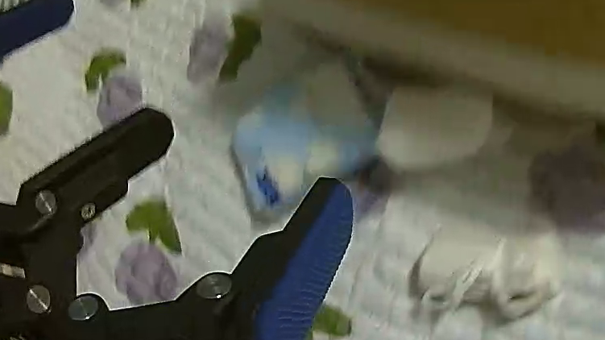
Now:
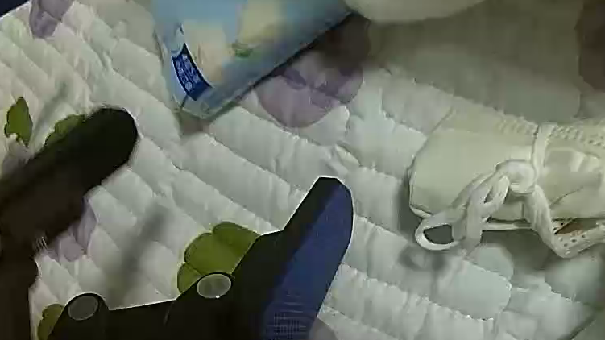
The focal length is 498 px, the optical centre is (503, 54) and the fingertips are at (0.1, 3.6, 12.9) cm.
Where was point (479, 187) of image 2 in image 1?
[461, 271]
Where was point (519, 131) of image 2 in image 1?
[488, 238]
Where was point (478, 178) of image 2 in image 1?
[461, 266]
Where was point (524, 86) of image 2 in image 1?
[492, 210]
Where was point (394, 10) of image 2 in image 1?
[412, 164]
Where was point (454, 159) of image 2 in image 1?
[447, 254]
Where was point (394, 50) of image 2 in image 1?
[408, 182]
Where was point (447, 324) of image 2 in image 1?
out of view
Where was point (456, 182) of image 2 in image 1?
[448, 268]
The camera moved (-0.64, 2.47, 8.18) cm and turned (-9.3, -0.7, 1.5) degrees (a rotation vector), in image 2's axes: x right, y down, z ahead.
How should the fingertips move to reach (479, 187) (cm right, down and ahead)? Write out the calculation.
In image 1: (461, 271)
Lens distortion: too large to triangulate
Depth by eye: about 11.4 cm
Right of the camera = (x - centre x) * depth / focal length = (479 - 503) * 11.4 / 498 = -0.5 cm
Down from the camera = (y - centre y) * depth / focal length = (187 - 54) * 11.4 / 498 = 3.0 cm
Offset = (right, down, depth) - fingertips = (-0.5, 3.0, 11.4) - (0.1, 3.6, 12.9) = (-0.6, -0.6, -1.5) cm
Would closing now pinch that exact spot? yes
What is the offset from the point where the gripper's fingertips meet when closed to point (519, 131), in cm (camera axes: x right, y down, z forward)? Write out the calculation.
In image 1: (488, 238)
Lens distortion: small
With the camera's turn undone = (488, 238) rotated by (9.3, 0.7, -1.5) degrees = (498, 151)
Parallax in x = 498 - 519 = -21 px
Pixels from centre = 498 - 503 = -5 px
Depth = (focal length * move right - pixels from centre * move ahead) / parallax = (498 * (-0.64) - (-5) * 8.18) / (-21) = (-318.72 - (-40.9)) / (-21) = -277.82 / (-21) = 13.2 cm
Right of the camera = (x - centre x) * depth / focal length = (519 - 503) * 13.2 / 498 = 0.4 cm
Down from the camera = (y - centre y) * depth / focal length = (131 - 54) * 13.2 / 498 = 2.0 cm
Offset = (right, down, depth) - fingertips = (0.4, 2.0, 13.2) - (0.1, 3.6, 12.9) = (0.3, -1.6, 0.3) cm
Would closing now pinch that exact spot? maybe
